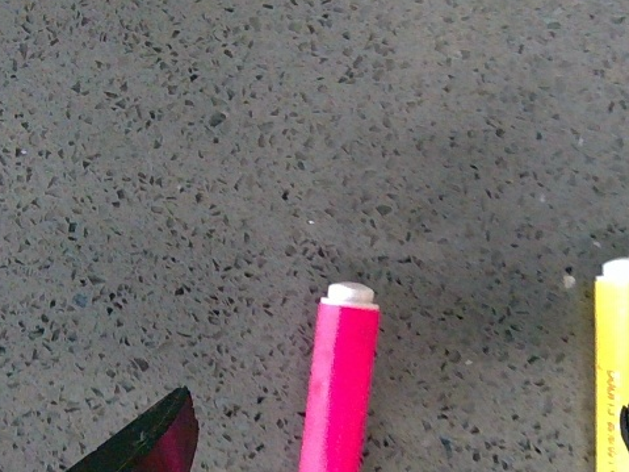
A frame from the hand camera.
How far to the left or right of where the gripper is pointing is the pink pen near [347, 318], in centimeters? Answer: Close to 1.1 centimeters left.
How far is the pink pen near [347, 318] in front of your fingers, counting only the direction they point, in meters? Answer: 0.032 meters in the pointing direction.
